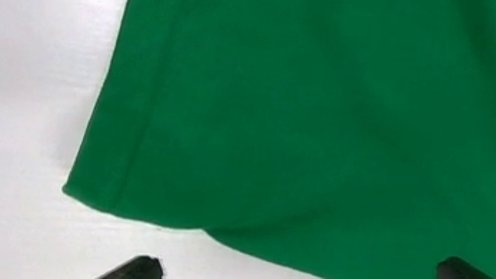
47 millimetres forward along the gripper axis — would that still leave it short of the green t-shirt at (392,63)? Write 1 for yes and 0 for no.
1

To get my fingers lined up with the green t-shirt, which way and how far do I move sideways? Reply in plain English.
Lining my fingers up with the green t-shirt takes a sideways move of 36 millimetres to the right.

